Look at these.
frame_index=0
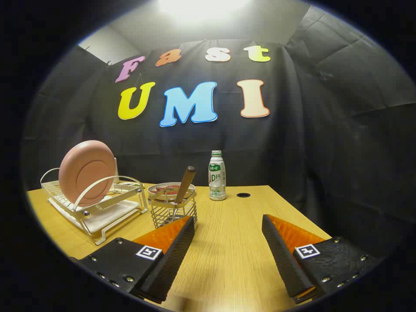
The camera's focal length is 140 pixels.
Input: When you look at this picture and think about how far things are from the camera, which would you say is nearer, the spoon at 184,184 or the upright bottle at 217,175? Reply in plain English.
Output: That would be the spoon.
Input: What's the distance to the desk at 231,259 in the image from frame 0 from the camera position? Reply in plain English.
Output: That's 16.8 cm.
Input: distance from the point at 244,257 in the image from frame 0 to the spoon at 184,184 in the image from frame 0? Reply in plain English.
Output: Best guess: 17.2 cm.
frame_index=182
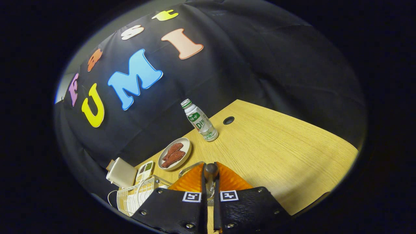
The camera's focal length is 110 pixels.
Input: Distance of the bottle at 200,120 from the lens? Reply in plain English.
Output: Depth: 34.4 cm.
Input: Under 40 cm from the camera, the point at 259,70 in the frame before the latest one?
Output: no
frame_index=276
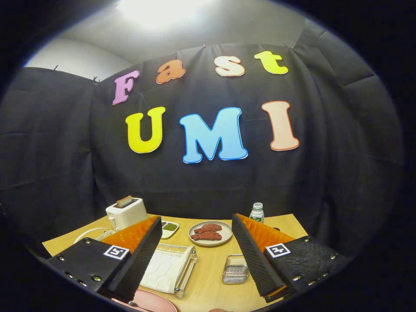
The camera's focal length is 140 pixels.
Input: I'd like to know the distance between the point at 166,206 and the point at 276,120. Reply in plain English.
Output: About 86.0 cm.
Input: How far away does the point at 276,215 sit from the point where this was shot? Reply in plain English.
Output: Its depth is about 67.8 cm.
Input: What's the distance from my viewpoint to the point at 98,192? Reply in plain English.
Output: Somewhere near 89.9 cm.
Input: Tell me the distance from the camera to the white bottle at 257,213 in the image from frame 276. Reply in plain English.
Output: Close to 46.1 cm.
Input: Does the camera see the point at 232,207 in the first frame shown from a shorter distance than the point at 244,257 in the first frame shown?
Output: no
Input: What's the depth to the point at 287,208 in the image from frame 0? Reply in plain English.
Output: Around 34.9 cm.
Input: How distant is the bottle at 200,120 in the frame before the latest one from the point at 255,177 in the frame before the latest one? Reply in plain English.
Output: It comes to 24.9 cm.
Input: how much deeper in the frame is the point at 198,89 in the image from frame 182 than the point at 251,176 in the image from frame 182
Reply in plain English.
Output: About 37.5 cm further away.
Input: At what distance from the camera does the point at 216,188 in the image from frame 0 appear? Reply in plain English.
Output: That's 48.1 cm.
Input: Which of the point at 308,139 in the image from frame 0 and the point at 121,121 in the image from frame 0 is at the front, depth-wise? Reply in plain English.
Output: The point at 308,139 in the image from frame 0 is closest.
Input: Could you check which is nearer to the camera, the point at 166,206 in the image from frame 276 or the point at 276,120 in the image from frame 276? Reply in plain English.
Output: I'd say the point at 276,120 in the image from frame 276.
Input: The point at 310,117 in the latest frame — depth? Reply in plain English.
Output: It's 62.9 cm away.
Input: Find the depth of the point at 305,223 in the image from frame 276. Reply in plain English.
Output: Close to 63.1 cm.
